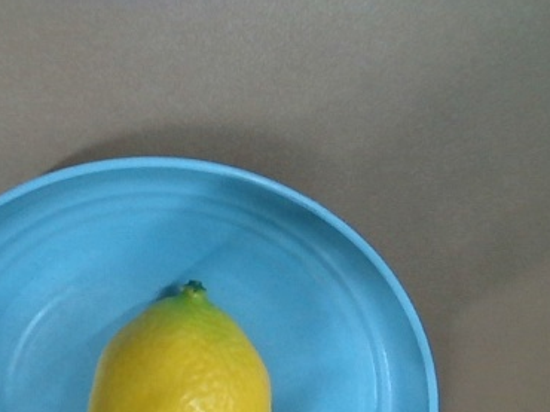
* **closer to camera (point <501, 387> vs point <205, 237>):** point <205, 237>
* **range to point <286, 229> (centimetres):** 18.4
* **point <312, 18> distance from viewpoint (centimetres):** 18.5
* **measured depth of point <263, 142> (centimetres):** 18.9
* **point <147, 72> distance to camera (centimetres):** 18.1
